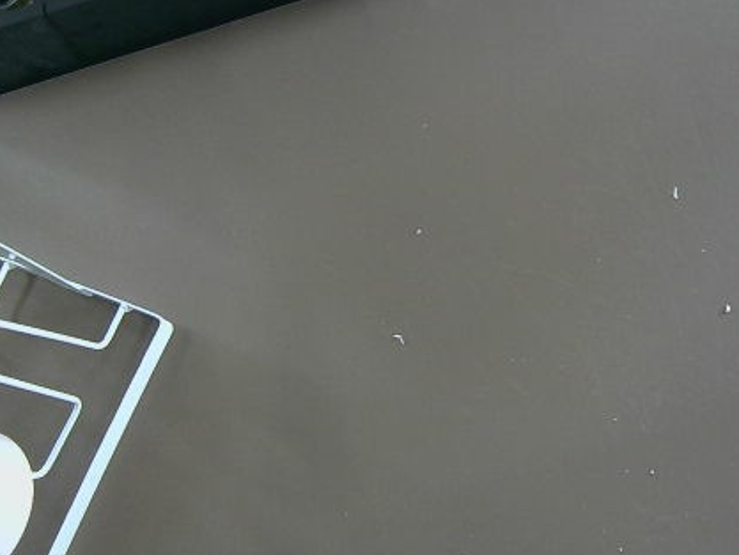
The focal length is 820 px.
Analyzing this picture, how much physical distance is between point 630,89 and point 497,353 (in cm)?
17.7

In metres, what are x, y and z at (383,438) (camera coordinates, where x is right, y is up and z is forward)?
(0.008, -0.085, 0.437)

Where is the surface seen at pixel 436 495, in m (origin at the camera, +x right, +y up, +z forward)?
(0.035, -0.112, 0.424)

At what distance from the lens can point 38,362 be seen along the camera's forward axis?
482 millimetres

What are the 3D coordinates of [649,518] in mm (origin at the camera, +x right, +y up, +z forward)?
(139, -120, 402)

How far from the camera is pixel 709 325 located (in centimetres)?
42.6

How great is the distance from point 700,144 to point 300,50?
0.25 metres

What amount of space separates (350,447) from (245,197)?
159 mm

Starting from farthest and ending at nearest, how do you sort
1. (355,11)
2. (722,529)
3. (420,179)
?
1. (355,11)
2. (420,179)
3. (722,529)

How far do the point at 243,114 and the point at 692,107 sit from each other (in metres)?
0.27

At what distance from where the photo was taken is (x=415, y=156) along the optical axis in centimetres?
48.3

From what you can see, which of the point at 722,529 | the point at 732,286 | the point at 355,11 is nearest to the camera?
the point at 722,529

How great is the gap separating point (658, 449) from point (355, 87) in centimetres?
27.2

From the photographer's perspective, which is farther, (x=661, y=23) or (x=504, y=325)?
(x=661, y=23)

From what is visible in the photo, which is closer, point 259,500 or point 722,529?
point 722,529

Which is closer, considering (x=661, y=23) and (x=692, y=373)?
(x=692, y=373)

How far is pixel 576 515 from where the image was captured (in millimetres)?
409

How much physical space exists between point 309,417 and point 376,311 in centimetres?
6.8

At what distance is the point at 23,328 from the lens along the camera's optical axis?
41.6 centimetres

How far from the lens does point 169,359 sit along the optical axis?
47.0cm

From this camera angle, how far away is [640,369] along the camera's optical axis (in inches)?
16.72

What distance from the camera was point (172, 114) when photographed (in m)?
0.52

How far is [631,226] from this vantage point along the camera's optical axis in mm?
449
